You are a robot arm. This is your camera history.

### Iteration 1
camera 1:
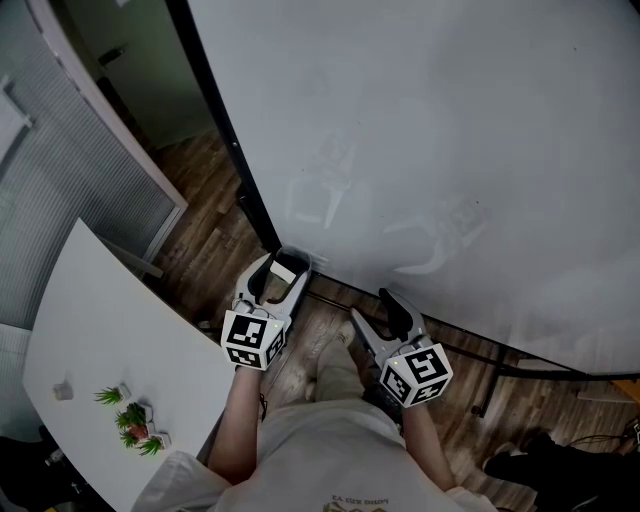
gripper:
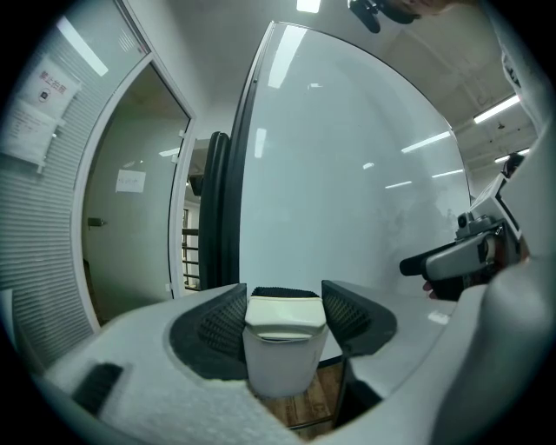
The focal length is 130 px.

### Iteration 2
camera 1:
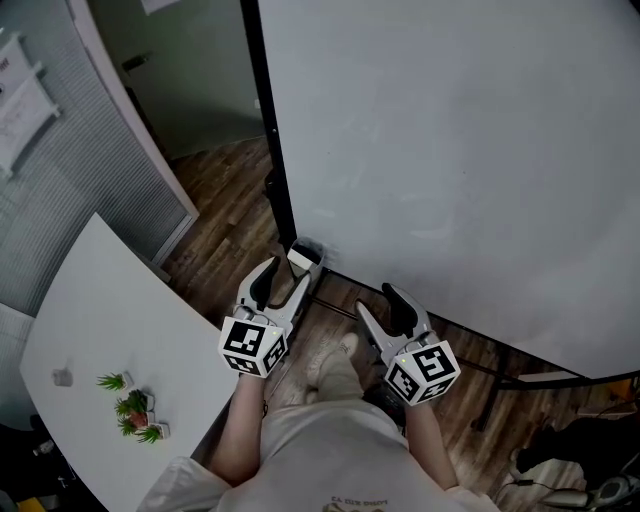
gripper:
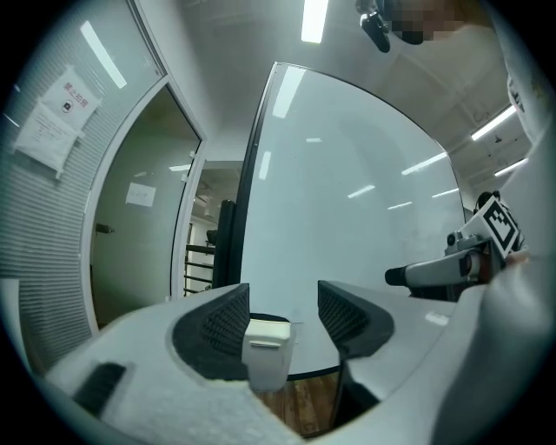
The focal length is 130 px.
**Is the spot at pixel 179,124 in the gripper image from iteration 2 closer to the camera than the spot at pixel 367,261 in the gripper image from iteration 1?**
No

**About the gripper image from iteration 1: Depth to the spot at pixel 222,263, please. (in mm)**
119 mm

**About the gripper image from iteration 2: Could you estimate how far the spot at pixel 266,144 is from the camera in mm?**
223 mm

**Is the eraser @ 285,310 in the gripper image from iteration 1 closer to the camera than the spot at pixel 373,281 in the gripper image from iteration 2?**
Yes

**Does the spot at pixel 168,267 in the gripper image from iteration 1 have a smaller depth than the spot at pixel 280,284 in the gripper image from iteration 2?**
No

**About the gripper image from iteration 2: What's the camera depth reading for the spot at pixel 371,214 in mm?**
234 mm

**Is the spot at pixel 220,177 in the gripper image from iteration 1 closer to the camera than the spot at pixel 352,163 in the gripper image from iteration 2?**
Yes

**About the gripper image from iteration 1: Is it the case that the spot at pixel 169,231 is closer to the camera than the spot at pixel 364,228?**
No

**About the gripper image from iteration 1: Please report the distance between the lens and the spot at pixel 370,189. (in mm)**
161 mm

